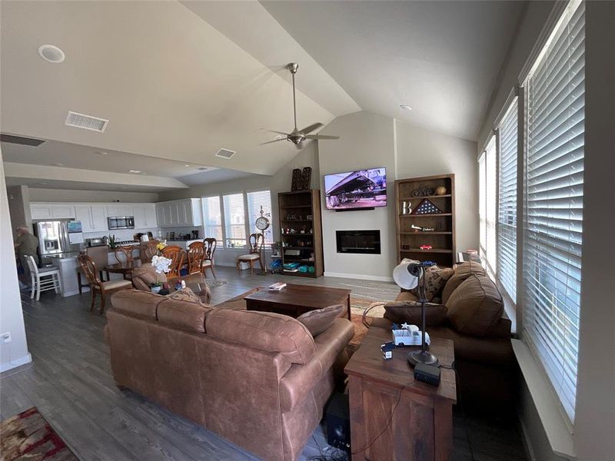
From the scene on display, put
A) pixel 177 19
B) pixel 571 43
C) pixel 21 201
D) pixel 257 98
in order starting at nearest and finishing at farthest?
pixel 571 43 < pixel 177 19 < pixel 257 98 < pixel 21 201

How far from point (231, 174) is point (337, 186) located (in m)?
3.08

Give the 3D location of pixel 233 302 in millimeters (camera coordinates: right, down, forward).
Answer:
(-1274, 1235, 4398)

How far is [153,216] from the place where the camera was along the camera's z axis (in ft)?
29.3

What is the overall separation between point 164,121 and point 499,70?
4109 millimetres

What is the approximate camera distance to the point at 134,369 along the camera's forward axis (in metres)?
2.04

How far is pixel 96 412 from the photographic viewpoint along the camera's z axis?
6.77 feet

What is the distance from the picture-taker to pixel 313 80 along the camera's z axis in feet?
12.5

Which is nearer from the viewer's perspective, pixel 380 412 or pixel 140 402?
pixel 380 412

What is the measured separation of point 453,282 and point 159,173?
23.4 feet

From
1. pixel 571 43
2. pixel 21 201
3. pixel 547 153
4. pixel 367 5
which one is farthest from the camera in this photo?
pixel 21 201

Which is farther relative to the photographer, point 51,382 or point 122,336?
point 51,382

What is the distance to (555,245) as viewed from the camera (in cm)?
121

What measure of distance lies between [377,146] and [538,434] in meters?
4.75

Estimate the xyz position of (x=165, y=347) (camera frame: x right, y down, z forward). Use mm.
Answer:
(-989, 817, 1785)

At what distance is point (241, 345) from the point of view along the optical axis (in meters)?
1.48

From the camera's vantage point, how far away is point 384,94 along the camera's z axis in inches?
143

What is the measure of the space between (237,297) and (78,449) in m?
3.00

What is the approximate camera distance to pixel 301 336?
1.44m

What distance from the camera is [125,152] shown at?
13.4 ft

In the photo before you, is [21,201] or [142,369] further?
[21,201]

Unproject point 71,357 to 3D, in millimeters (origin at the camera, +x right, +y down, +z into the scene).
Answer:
(-2687, 1451, 2920)

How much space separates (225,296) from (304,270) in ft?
6.57
